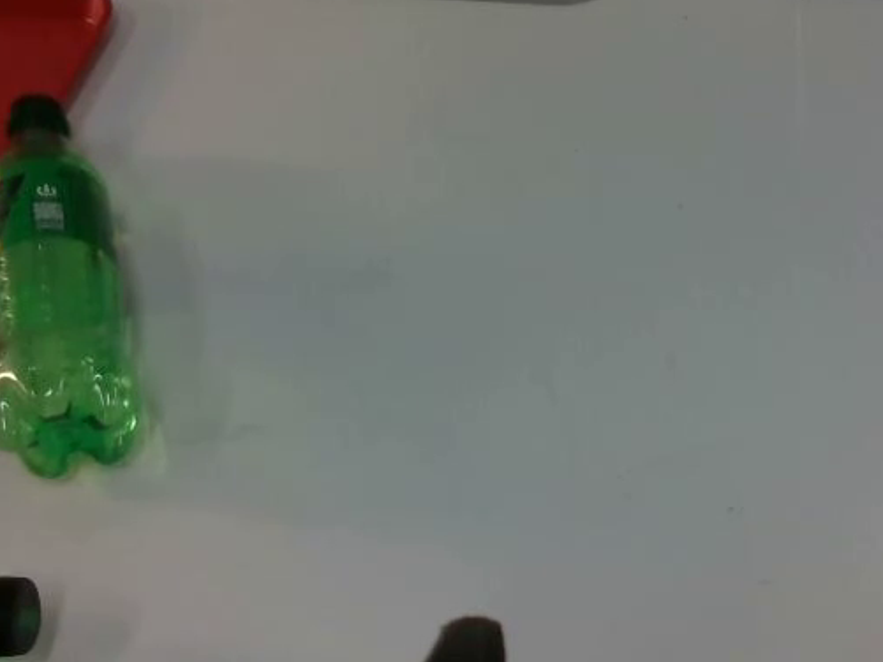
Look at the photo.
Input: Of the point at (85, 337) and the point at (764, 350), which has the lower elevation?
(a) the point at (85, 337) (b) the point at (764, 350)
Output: b
